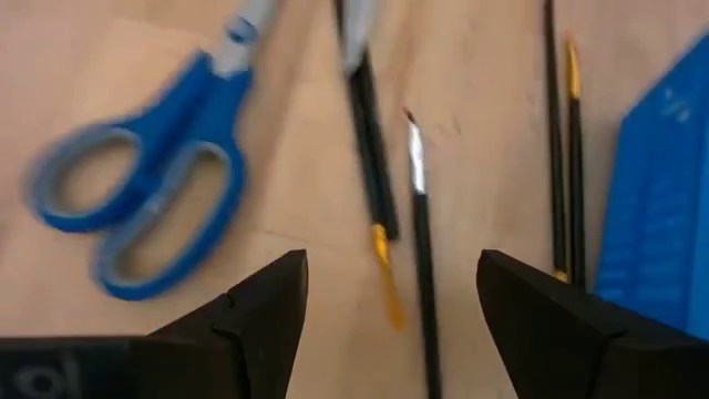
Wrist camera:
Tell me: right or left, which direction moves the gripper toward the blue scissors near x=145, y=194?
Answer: left
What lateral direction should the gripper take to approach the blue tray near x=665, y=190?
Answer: right
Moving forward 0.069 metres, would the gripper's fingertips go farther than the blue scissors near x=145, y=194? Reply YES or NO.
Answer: YES.
